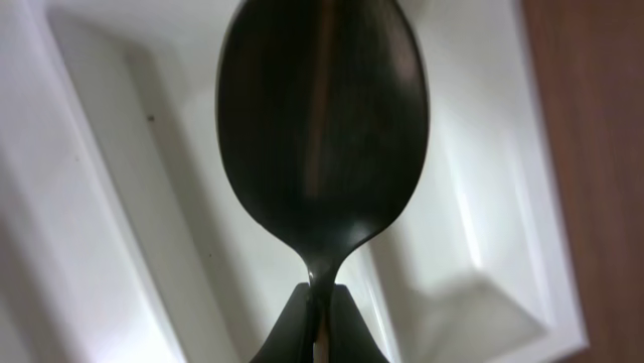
The spot at 112,293 vs the spot at 336,160: is the first one farther from the camera?
A. Yes
B. No
A.
How far is the spot at 49,348 away from the spot at 122,93?
A. 0.15 m
B. 0.07 m
A.
Could you estimate how far the spot at 122,93 is from the camera?
A. 0.04 m
B. 0.08 m
C. 0.17 m
C.
Can you tell how far the spot at 133,90 is from the camera?
A. 0.17 m
B. 0.29 m
A.
How far does the camera sit from the spot at 45,283?
A. 0.06 m
B. 0.31 m
C. 0.18 m
D. 0.11 m
C.
Tell me how far it is between the spot at 123,269 and the spot at 133,90.
A. 0.10 m
B. 0.22 m
A.
How far do you reckon the spot at 45,283 is from the spot at 112,293?
A. 0.03 m
B. 0.07 m
C. 0.01 m
D. 0.02 m
A.
distance from camera to the spot at 49,348?
A. 0.18 m
B. 0.10 m
A.
